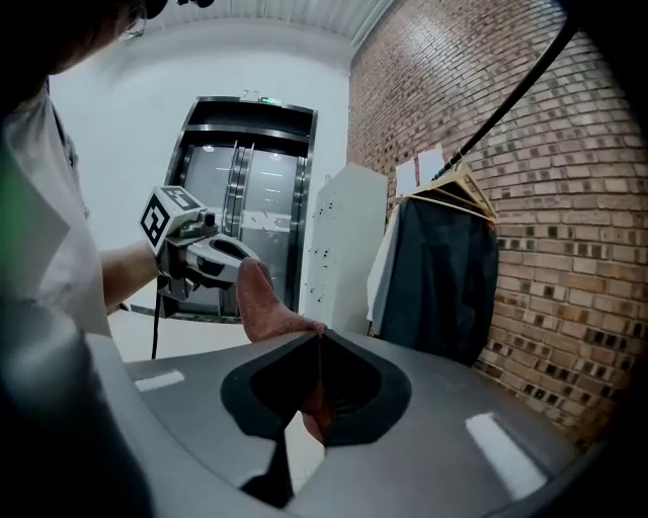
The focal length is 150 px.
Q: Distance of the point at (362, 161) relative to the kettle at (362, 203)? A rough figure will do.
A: not in view
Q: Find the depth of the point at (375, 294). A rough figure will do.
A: about 2 ft
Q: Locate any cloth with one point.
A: (266, 303)
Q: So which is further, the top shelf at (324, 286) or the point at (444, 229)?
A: not visible
